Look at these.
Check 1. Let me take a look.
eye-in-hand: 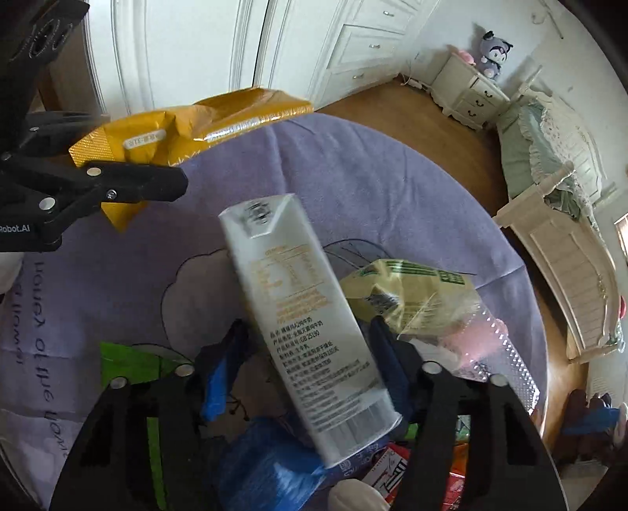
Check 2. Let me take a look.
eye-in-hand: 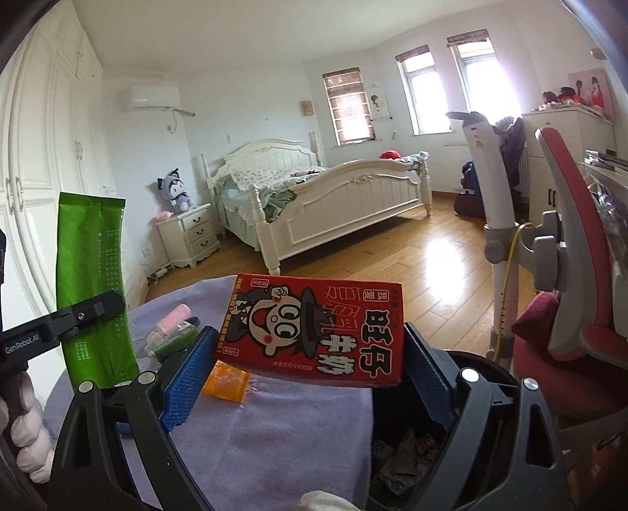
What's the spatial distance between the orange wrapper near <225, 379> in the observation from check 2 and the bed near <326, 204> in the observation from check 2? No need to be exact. Best guess: 1.63 metres.
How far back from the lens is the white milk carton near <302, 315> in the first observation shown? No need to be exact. I'd estimate 0.09 metres.
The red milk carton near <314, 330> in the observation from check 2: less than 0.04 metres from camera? nope
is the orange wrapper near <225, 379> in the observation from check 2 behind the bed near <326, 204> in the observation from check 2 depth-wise nope
